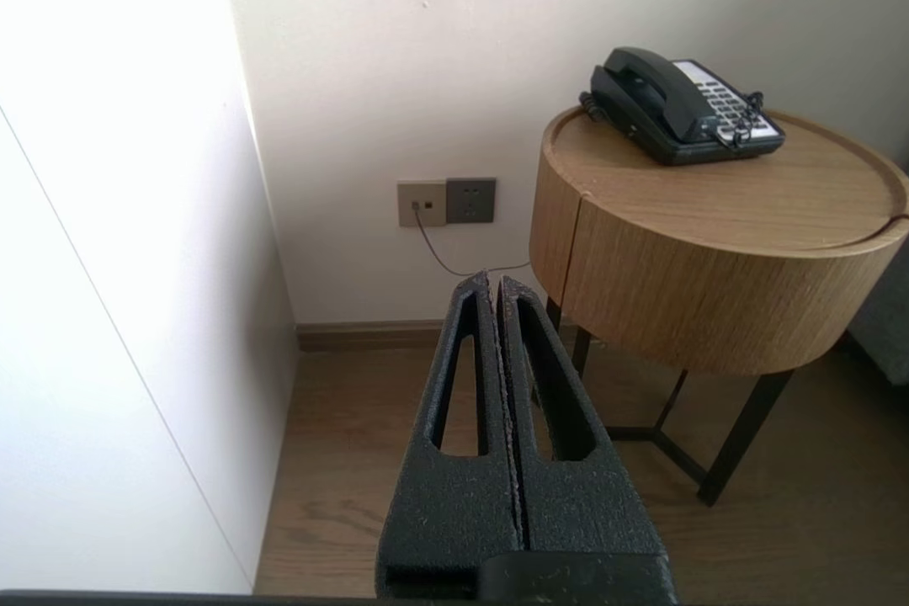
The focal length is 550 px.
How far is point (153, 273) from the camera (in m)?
0.518
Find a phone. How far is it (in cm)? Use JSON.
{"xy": [674, 108], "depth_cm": 60.9}
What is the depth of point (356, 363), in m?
1.184
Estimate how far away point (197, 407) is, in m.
0.624
